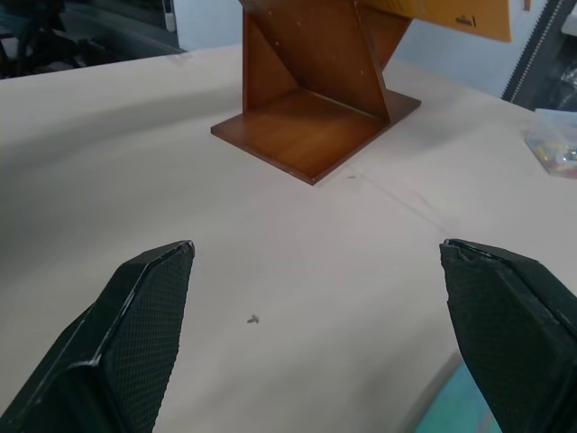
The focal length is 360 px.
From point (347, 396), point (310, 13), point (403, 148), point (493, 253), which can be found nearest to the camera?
point (493, 253)

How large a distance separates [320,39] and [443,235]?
0.25m

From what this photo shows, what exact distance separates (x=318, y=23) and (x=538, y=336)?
379 millimetres

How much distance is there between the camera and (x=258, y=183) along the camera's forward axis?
386 millimetres

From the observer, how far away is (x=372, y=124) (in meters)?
0.49

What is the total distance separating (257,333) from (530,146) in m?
0.48

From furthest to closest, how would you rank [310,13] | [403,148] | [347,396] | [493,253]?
[403,148] > [310,13] > [347,396] > [493,253]

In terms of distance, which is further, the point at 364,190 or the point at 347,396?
the point at 364,190

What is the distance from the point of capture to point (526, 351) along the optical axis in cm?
6.4

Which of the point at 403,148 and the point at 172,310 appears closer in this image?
the point at 172,310

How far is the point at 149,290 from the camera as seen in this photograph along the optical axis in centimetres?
7.3

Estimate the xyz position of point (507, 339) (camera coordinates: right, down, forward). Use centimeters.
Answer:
(4.5, 2.4, 6.9)

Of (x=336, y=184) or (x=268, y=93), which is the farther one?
(x=268, y=93)

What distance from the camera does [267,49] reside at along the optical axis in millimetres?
472

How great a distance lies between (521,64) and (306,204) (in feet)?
2.21

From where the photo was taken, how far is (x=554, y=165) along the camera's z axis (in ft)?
1.44

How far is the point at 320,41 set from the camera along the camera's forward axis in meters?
0.40

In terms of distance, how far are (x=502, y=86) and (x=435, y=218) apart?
1.947ft

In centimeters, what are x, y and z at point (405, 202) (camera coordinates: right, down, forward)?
(13.1, -1.6, 37.7)

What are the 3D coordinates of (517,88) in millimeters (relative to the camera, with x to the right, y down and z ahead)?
(504, -276, 744)

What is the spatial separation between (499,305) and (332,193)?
312mm

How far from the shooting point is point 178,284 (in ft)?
0.30

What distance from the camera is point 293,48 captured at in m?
0.45
